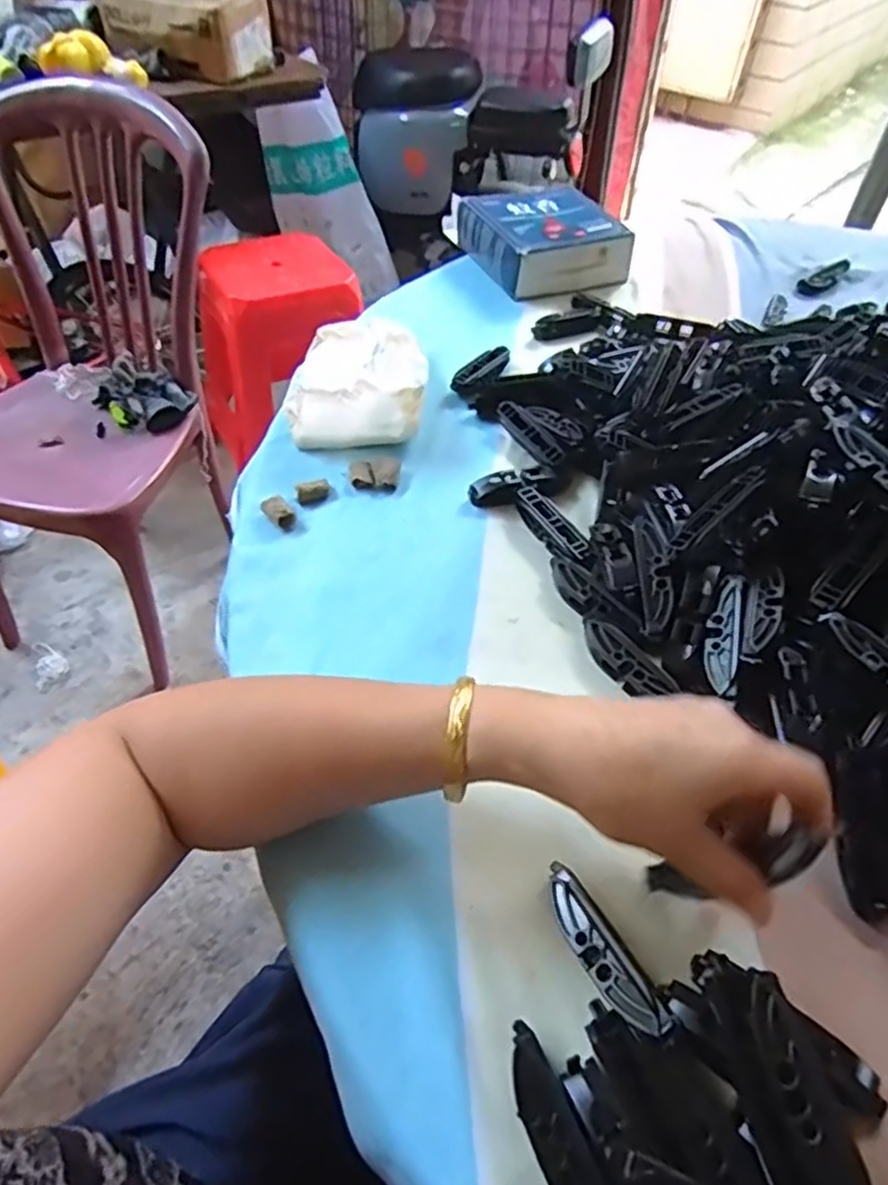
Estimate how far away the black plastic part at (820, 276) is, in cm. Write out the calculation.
Opposite edges: (797, 293), (850, 262)
Physical size: about 6.8 cm
Apparent size = sqrt((850 - 797)^2 + (293 - 262)^2) = 61 px
Focal length: about 690 px
Depth = focal length * physical size / apparent size = 690 * 6.8 / 61 = 76.9 cm
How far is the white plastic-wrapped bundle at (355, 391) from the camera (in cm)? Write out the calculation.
Opposite edges: (289, 382), (427, 382)
Physical size: about 11.1 cm
Apparent size = 427 - 289 = 138 px
Depth = focal length * physical size / apparent size = 690 * 11.1 / 138 = 55.5 cm
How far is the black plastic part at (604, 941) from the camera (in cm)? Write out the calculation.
Opposite edges: (550, 867), (666, 1034)
Physical size: about 8.7 cm
Apparent size = sqrt((666 - 550)^2 + (1034 - 867)^2) = 203 px
Depth = focal length * physical size / apparent size = 690 * 8.7 / 203 = 29.6 cm
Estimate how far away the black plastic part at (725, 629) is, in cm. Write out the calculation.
Opposite edges: (728, 575), (719, 697)
Physical size: about 6.7 cm
Apparent size = sqrt((728 - 719)^2 + (697 - 575)^2) = 122 px
Depth = focal length * physical size / apparent size = 690 * 6.7 / 122 = 37.9 cm
